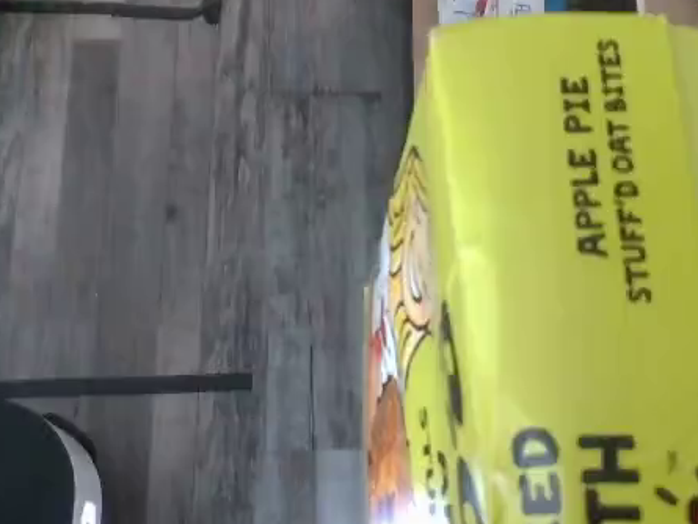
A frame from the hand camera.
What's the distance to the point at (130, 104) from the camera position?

111.2 cm.

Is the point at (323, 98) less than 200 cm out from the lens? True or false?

True.

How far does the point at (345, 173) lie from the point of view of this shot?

109.6 cm.

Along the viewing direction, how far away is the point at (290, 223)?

107.2 cm.

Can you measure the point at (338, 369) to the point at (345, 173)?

23.2 cm.

